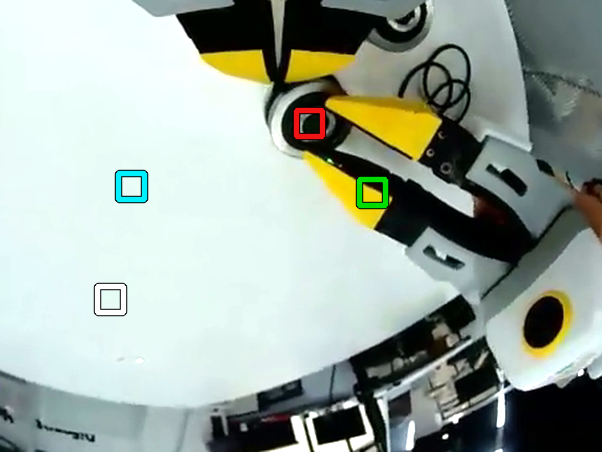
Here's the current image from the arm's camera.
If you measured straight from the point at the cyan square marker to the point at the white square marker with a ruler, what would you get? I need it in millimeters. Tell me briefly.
About 148 mm.

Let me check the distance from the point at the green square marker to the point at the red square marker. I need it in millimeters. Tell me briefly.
Around 43 mm, point to point.

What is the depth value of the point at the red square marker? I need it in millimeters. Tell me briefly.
It's roughly 123 mm from the lens.

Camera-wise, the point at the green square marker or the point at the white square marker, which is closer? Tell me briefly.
Closer: the point at the green square marker

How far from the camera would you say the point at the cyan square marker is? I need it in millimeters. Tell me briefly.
It's roughly 140 mm from the lens.

